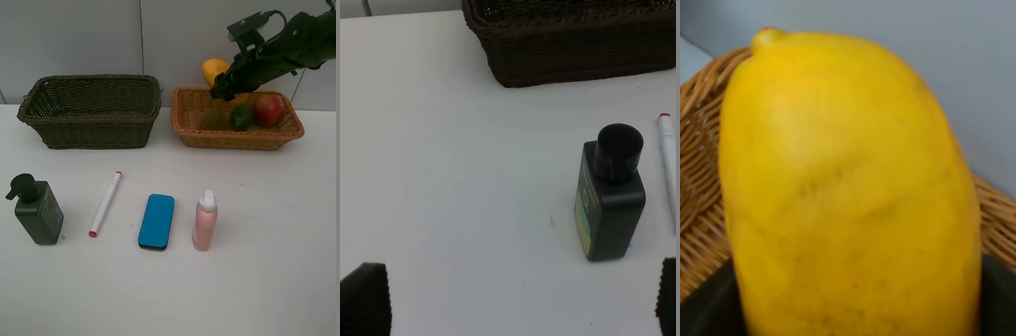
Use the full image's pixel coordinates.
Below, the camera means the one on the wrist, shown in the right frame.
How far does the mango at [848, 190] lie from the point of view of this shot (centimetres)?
7.3 centimetres from the camera.
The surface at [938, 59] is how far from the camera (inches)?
It's roughly 7.6 inches from the lens.
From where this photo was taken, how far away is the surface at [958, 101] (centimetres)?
20.5 centimetres from the camera.
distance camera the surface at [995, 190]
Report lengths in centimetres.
20.5 centimetres from the camera.
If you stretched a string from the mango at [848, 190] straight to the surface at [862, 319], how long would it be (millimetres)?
I get 25 millimetres.
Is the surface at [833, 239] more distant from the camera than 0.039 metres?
yes
